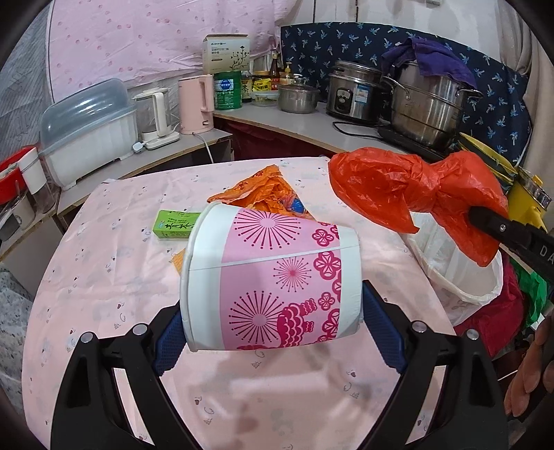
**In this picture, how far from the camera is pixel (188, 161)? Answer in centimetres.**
67.6 cm.

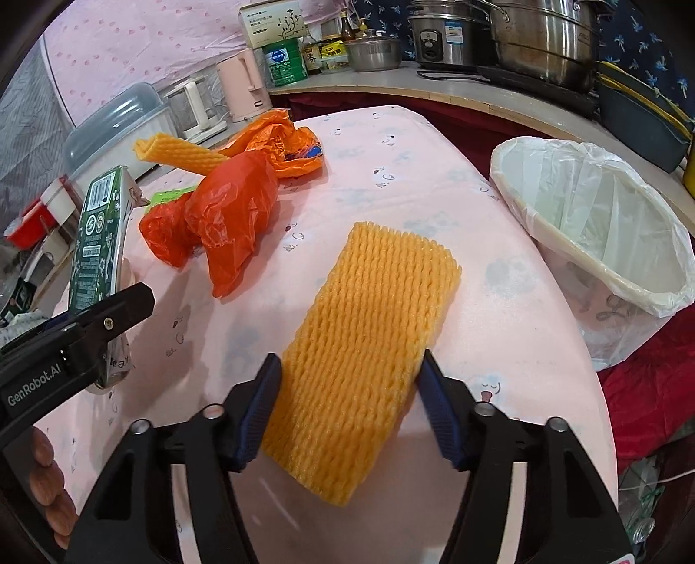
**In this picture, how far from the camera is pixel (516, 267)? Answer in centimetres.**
14.1 cm.

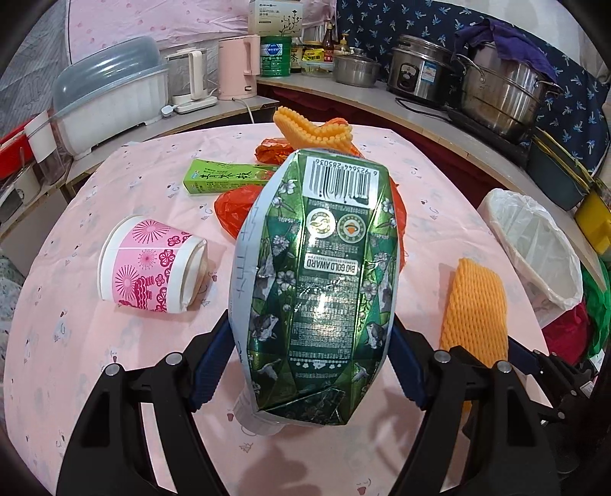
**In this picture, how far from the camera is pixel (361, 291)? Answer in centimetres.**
9.4 cm.

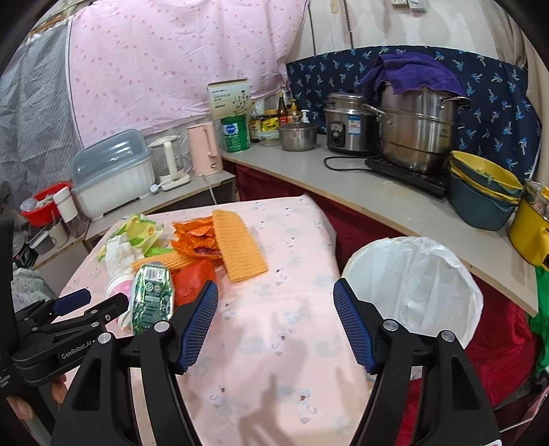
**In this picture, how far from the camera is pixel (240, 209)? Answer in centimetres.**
55.3 cm.

